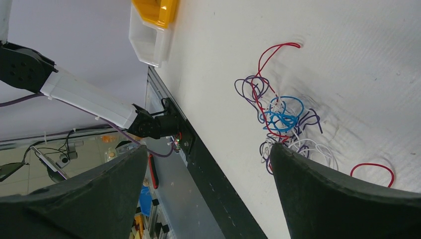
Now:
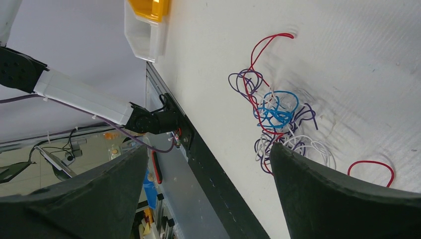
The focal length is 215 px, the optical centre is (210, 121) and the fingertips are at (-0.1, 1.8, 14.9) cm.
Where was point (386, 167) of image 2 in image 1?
[387, 170]
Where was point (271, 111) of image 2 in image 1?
[277, 115]
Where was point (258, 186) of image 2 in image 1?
[260, 190]
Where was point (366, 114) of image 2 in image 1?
[368, 119]
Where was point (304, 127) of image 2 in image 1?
[307, 131]
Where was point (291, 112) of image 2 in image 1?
[296, 116]
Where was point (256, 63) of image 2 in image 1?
[263, 70]
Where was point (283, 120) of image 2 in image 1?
[288, 124]
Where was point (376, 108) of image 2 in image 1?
[377, 114]
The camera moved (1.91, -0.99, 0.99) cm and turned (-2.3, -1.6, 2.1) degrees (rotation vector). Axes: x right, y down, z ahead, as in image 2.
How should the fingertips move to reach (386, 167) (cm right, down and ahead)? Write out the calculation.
In image 1: (387, 170)
Lens distortion: small
With the camera's turn undone = (387, 170) rotated by (2.3, 1.6, -2.1) degrees = (397, 155)
Parallax in y = 155 - 167 = -12 px
Pixels from centre = 155 - 121 = 34 px
Depth = (focal length * move down - pixels from centre * move ahead) / parallax = (215 * (-0.99) - 34 * 0.99) / (-12) = (-212.85 - 33.66) / (-12) = -246.51 / (-12) = 20.5 cm
Right of the camera: about 17.0 cm
Down from the camera: about 4.5 cm
Offset = (right, down, depth) - fingertips = (17.0, 4.5, 20.5) - (-0.1, 1.8, 14.9) = (17.1, 2.7, 5.6) cm
Between the fingers? no
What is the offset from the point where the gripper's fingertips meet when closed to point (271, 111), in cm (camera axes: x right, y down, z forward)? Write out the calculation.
In image 1: (277, 115)
Lens distortion: small, but the point shifts too little to triangulate reliably
Depth by eye: about 25.8 cm
Right of the camera = (x - centre x) * depth / focal length = (271 - 210) * 25.8 / 215 = 7.3 cm
Down from the camera = (y - centre y) * depth / focal length = (111 - 121) * 25.8 / 215 = -1.2 cm
Offset = (right, down, depth) - fingertips = (7.3, -1.2, 25.8) - (-0.1, 1.8, 14.9) = (7.4, -3.0, 10.9) cm
Between the fingers? no
